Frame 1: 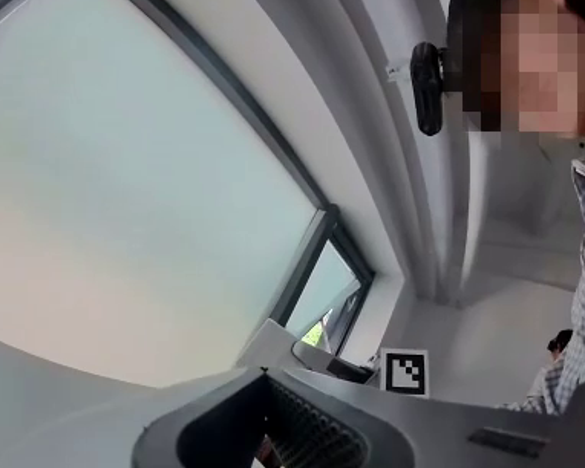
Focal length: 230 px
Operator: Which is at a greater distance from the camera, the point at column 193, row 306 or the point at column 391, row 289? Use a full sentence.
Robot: Depth comparison of the point at column 193, row 306 and the point at column 391, row 289: the farther is the point at column 391, row 289.
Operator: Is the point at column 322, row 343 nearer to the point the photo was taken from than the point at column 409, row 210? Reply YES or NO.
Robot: NO
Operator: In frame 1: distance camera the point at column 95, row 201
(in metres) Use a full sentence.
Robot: Relative to the camera, the point at column 95, row 201 sits at a depth of 0.570 m.
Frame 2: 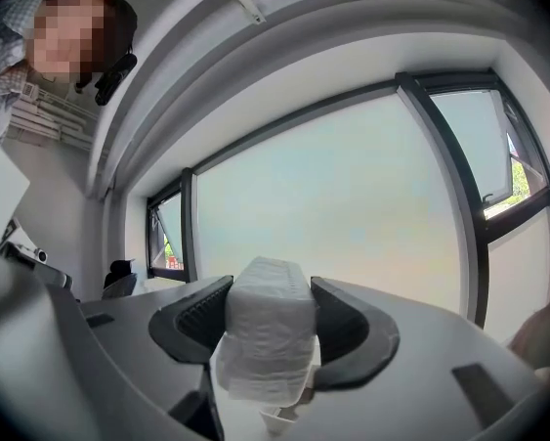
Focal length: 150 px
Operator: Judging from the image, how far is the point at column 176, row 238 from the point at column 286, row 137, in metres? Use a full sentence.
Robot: The point at column 176, row 238 and the point at column 286, row 137 are 1.500 m apart.
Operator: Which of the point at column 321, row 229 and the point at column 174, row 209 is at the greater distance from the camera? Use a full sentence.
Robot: Between the point at column 174, row 209 and the point at column 321, row 229, the one that lies farther from the camera is the point at column 174, row 209.
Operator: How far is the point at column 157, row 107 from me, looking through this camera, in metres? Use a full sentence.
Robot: The camera's distance to the point at column 157, row 107 comes out to 0.641 m.
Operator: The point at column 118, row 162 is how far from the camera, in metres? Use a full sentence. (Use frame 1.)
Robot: The estimated depth of the point at column 118, row 162 from the camera is 0.609 m.
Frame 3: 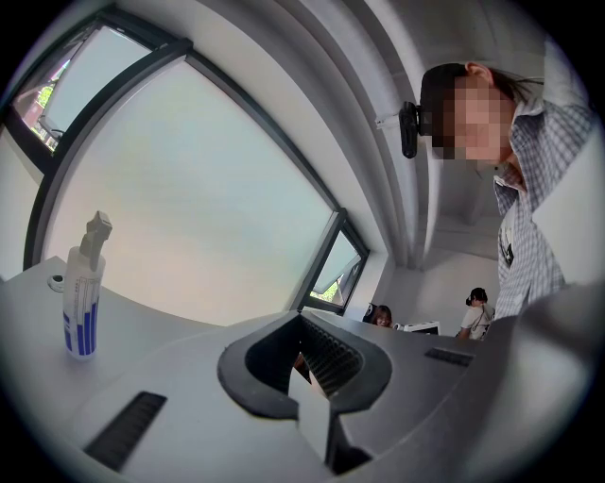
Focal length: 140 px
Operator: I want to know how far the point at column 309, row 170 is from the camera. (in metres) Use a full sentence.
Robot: Relative to the camera, the point at column 309, row 170 sits at a depth of 0.937 m.
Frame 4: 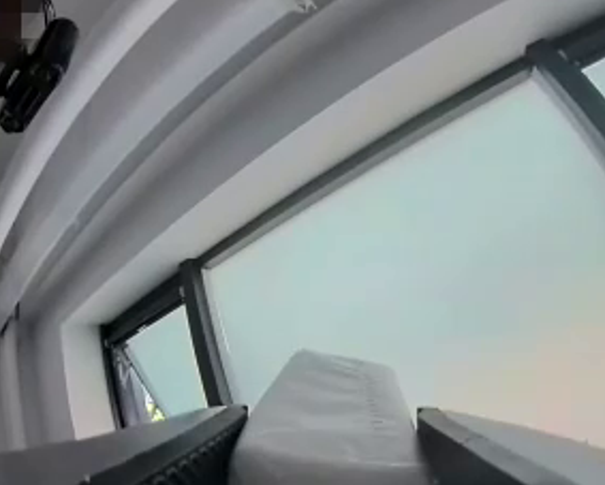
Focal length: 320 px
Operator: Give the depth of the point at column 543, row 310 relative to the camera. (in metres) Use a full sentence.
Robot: The depth of the point at column 543, row 310 is 0.793 m.
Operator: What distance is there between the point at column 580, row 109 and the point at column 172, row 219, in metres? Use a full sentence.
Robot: The distance separating the point at column 580, row 109 and the point at column 172, row 219 is roughly 1.415 m.
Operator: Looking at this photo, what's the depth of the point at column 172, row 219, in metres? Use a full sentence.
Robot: From where the picture was taken, the point at column 172, row 219 is about 1.165 m away.
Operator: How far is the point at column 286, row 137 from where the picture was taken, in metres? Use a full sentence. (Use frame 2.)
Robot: The camera's distance to the point at column 286, row 137 comes out to 0.816 m.
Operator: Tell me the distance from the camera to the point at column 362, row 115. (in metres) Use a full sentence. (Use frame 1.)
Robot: The camera is separated from the point at column 362, row 115 by 0.980 m.
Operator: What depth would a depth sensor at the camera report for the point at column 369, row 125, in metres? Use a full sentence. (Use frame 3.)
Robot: Relative to the camera, the point at column 369, row 125 sits at a depth of 0.664 m.
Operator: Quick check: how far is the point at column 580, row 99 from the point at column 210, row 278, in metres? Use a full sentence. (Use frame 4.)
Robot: Measured in 3D, the distance from the point at column 580, row 99 to the point at column 210, row 278 is 1.595 m.
